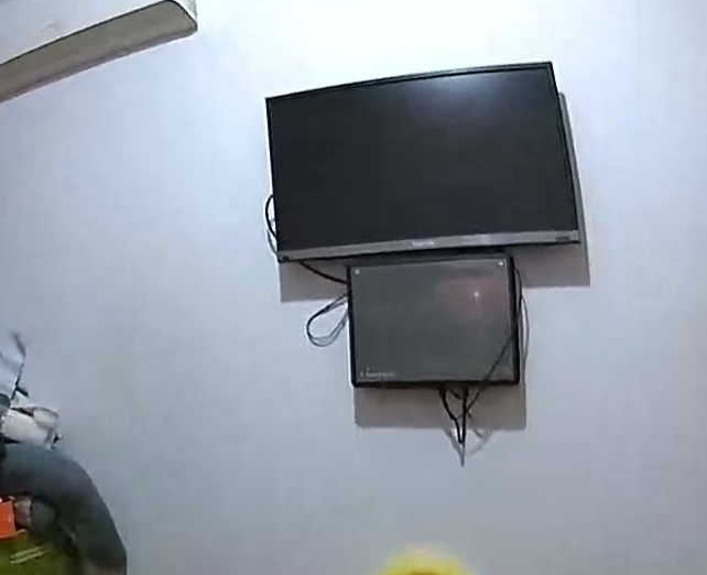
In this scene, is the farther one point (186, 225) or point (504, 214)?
point (186, 225)

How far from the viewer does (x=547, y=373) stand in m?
1.513

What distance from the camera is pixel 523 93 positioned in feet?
5.028

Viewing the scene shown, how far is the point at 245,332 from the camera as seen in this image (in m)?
1.703

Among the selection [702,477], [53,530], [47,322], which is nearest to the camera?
[702,477]

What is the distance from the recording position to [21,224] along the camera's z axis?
6.354 feet

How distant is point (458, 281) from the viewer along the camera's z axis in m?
1.515

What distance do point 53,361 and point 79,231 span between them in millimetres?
395

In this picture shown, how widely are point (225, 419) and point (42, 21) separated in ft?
4.441

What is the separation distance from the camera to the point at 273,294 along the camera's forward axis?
1697 millimetres

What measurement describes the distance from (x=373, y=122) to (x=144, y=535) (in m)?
1.247

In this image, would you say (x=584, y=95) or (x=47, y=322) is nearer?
(x=584, y=95)

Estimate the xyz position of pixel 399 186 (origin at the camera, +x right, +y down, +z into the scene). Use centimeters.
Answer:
(11.1, -23.7, 158.1)

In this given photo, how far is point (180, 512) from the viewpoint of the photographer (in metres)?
1.687

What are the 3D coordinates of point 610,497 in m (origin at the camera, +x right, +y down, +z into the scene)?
(0.612, 0.440, 1.441)

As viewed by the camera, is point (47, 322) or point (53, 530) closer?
point (53, 530)

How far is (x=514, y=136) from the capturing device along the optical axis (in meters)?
1.529

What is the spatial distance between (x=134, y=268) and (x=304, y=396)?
0.599 m

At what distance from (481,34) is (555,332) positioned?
0.750 m

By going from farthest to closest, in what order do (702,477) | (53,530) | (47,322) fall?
(47,322)
(53,530)
(702,477)

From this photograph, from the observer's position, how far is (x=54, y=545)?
159.8 cm

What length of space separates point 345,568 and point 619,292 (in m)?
0.939

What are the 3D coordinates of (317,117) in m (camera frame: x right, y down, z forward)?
(-0.073, -0.424, 1.653)
